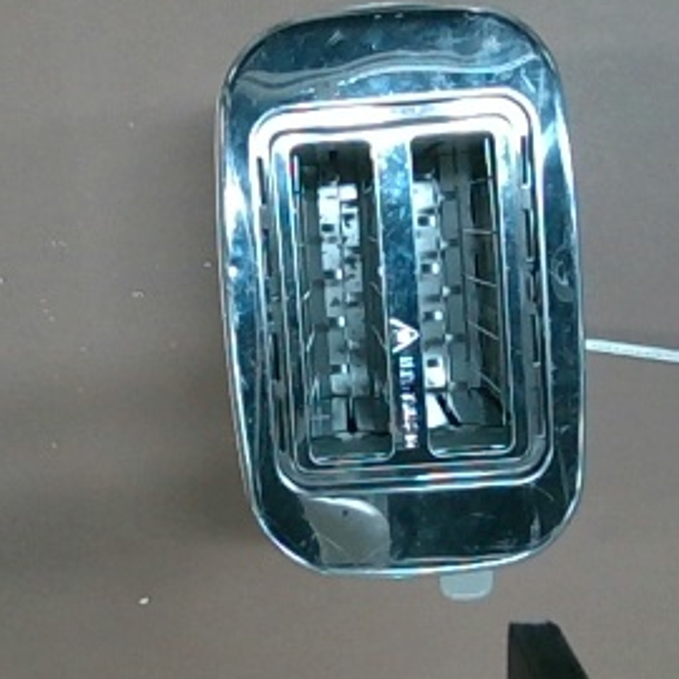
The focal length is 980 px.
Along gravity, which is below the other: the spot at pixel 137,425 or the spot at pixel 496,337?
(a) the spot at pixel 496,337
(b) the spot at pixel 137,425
b
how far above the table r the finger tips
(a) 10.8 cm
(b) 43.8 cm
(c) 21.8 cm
b
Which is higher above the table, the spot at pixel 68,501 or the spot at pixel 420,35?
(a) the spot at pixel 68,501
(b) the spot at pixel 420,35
b
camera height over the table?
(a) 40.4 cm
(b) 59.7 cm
b
